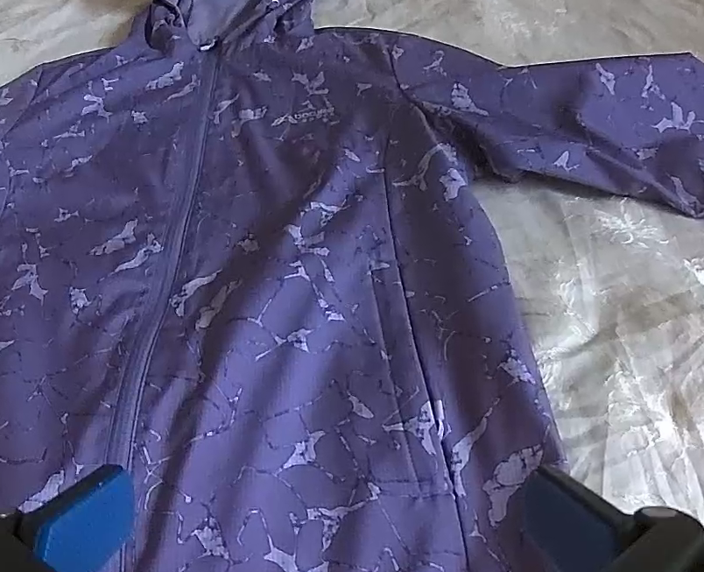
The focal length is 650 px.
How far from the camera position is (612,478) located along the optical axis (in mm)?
276

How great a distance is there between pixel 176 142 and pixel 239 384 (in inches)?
9.14

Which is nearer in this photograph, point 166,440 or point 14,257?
point 166,440

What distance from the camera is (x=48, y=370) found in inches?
12.97

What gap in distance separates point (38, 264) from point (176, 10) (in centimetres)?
30.6

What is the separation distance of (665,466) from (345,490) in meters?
0.156

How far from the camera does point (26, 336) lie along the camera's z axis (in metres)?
0.349

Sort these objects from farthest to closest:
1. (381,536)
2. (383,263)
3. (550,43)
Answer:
(550,43), (383,263), (381,536)

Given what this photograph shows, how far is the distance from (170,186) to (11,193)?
0.132 meters

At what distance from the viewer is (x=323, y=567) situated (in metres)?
0.256

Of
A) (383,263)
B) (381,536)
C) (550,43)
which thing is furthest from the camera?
(550,43)

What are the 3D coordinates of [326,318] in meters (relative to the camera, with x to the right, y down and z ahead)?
(-0.013, 0.017, 0.339)

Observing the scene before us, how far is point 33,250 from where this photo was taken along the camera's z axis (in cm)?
40.5

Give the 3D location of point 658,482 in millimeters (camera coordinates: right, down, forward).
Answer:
(147, 91, 277)

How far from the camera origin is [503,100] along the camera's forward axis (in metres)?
0.435

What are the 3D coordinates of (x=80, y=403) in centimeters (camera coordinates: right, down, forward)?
(-14.0, 5.9, 31.2)

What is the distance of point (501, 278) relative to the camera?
1.098 feet

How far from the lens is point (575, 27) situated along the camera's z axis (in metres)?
0.558

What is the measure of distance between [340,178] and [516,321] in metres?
0.155

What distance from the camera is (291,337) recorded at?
1.090ft

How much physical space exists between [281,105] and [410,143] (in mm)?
117

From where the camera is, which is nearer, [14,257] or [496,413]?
[496,413]
